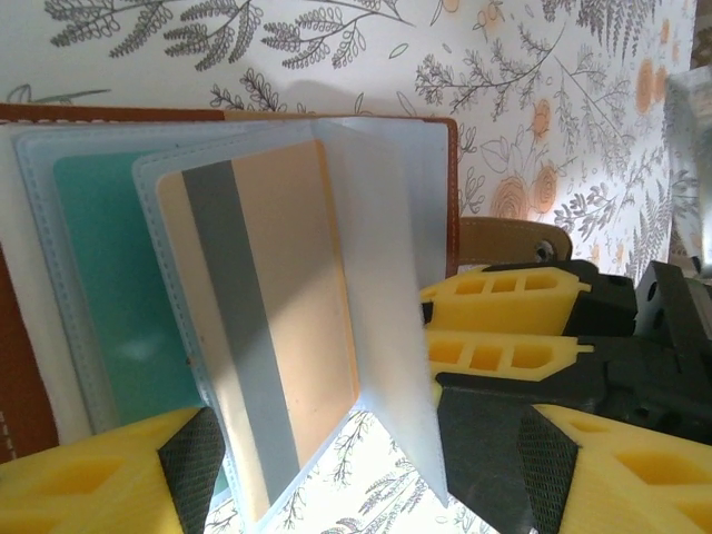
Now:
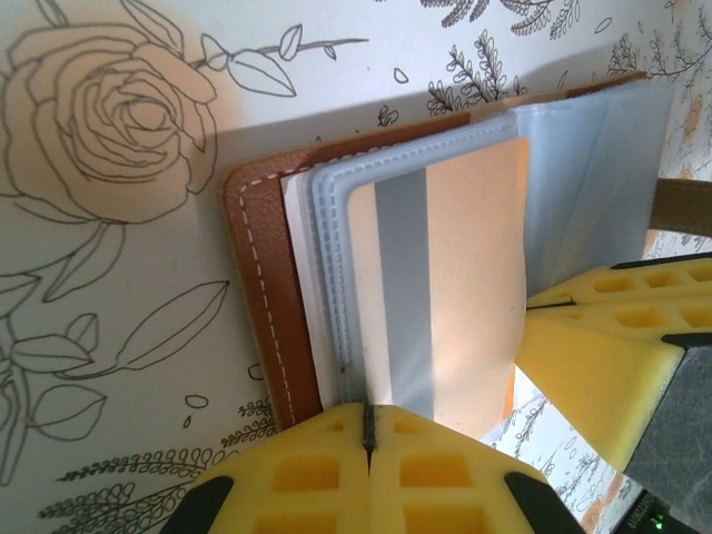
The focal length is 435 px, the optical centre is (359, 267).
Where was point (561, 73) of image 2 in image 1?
[355, 96]
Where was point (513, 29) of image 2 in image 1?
[285, 64]
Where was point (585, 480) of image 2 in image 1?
hidden
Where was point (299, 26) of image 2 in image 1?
[27, 85]
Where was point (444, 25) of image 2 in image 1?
[199, 68]
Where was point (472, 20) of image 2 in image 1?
[232, 62]
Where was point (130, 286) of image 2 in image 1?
out of view
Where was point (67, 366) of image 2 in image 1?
out of view
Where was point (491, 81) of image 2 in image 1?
[267, 110]
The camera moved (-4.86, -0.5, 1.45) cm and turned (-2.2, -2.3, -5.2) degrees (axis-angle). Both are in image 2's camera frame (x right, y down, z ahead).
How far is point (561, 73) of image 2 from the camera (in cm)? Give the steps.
Same point in image 1: (355, 96)
Lens distortion: small
With the camera's turn undone = (355, 96) rotated by (2.2, 2.3, 5.2) degrees = (389, 77)
Parallax in x = 389 − 561 = -172 px
Pixels from centre = 389 − 359 = 30 px
Depth = (focal length × move right − pixels from centre × move ahead) / parallax = (435 × (-4.86) − 30 × 1.45) / (-172) = (-2114.1 − 43.5) / (-172) = -2157.6 / (-172) = 12.5 cm
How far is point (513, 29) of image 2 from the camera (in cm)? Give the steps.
Same point in image 1: (285, 64)
Lens distortion: small
With the camera's turn undone = (285, 64) rotated by (2.2, 2.3, 5.2) degrees = (321, 39)
Parallax in x = 321 − 513 = -192 px
Pixels from centre = 321 − 359 = -38 px
Depth = (focal length × move right − pixels from centre × move ahead) / parallax = (435 × (-4.86) − (-38) × 1.45) / (-192) = (-2114.1 − (-55.1)) / (-192) = -2059 / (-192) = 10.7 cm
